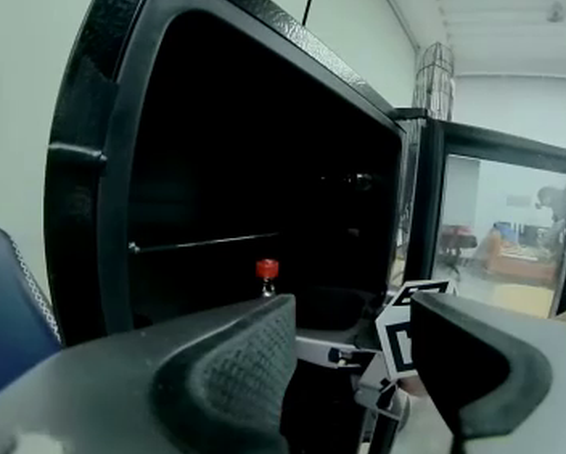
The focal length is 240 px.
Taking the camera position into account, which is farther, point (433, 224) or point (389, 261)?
point (389, 261)

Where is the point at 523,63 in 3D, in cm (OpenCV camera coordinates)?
(305.9, -208.6, 166.4)

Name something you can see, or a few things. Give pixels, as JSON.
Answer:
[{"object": "open fridge", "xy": [246, 185]}]

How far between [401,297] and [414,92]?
2735 millimetres

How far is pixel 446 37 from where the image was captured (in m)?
1.897

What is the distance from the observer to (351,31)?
1147 mm

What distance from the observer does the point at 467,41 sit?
181.7cm

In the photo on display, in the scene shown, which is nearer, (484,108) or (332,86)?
(332,86)

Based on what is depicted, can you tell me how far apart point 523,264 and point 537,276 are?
0.050 meters

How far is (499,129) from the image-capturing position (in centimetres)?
218.3

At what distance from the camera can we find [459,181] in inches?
11.14

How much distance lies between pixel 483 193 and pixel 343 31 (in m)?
1.363

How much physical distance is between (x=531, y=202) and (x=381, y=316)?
33.9cm

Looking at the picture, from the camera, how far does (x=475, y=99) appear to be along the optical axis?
2.326m

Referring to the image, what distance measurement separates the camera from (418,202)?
29.3 centimetres

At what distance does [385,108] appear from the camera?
235 millimetres

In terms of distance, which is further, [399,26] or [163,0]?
[399,26]

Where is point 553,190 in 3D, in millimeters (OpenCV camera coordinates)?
(452, -38, 246)
